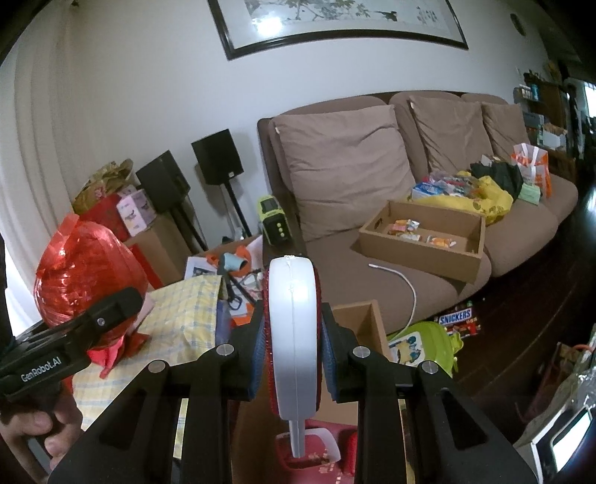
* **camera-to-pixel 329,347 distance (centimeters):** 8.4
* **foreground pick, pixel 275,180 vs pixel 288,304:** pixel 288,304
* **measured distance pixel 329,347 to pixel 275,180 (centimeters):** 106.1
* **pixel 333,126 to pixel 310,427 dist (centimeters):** 95.2
